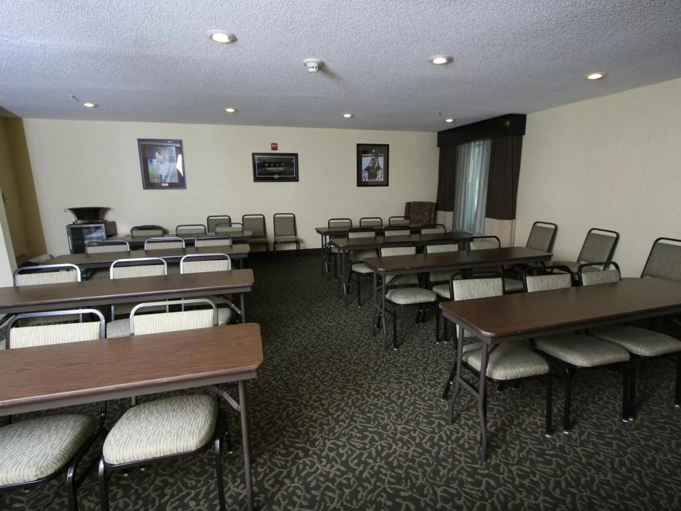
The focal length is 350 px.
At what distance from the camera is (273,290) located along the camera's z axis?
17.5 feet

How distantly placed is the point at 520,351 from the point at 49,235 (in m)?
7.76

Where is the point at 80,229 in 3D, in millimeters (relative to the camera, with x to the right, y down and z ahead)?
(-4368, -440, 6142)

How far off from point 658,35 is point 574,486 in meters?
3.15

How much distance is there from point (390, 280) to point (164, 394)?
2226 millimetres

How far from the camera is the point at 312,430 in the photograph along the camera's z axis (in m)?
2.34

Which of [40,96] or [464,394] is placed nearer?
[464,394]

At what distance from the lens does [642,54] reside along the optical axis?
9.59ft

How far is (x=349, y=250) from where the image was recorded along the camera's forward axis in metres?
4.71

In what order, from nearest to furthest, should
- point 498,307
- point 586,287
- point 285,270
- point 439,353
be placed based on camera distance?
point 498,307 → point 586,287 → point 439,353 → point 285,270

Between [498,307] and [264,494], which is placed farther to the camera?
[498,307]

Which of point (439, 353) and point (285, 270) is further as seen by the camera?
point (285, 270)

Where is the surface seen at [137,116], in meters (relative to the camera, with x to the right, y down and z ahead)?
(-3.34, -2.29, 5.97)

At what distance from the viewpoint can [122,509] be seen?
1819 millimetres

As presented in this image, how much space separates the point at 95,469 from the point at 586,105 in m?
6.23

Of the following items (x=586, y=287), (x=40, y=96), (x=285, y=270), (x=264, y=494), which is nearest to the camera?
(x=264, y=494)

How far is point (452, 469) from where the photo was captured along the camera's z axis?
6.48 ft

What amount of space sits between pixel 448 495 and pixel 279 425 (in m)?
1.13

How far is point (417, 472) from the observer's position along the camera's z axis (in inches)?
77.6

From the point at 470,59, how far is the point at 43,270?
14.4ft

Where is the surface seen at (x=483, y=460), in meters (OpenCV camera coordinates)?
(0.83, 1.19, 2.02)

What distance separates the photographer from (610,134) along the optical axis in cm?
433

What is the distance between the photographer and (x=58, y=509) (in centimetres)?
184
